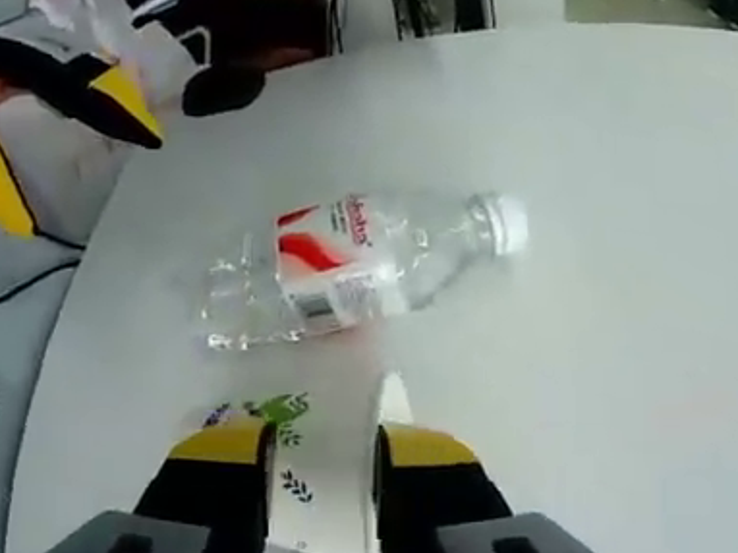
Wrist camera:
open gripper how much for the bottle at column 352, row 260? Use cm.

5.6 cm

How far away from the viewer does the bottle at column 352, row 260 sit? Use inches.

6.6 in

